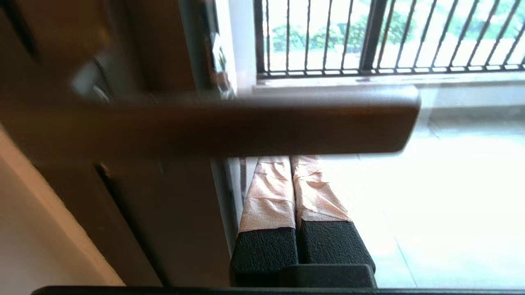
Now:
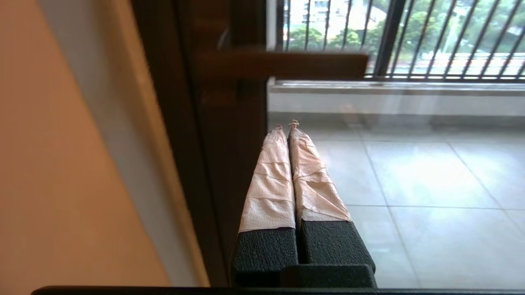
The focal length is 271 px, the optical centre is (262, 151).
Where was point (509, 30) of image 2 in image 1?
[493, 19]
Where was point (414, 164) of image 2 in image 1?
[406, 160]
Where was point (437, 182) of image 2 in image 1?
[430, 179]
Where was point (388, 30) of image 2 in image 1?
[372, 22]
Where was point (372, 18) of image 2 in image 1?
[354, 10]
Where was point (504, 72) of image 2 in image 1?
[490, 61]
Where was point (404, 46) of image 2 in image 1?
[388, 38]
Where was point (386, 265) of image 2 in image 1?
[384, 273]
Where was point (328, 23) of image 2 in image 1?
[310, 17]
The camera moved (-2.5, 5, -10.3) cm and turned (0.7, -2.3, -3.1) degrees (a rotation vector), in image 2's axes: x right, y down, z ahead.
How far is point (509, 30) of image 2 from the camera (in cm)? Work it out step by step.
In image 1: (493, 19)
Lens distortion: small
Without the rotation = (493, 19) rotated by (-0.7, 2.3, 3.1) degrees = (518, 32)
Parallax in x = 518 − 509 = 9 px, too small to triangulate
Depth ≈ 192.5 cm
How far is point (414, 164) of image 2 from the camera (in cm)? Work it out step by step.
In image 1: (406, 160)
Lens distortion: small
Without the rotation = (406, 160) rotated by (-0.7, 2.3, 3.1) degrees = (420, 172)
Parallax in y = 172 − 164 = 8 px, too small to triangulate
Depth ≈ 182.2 cm
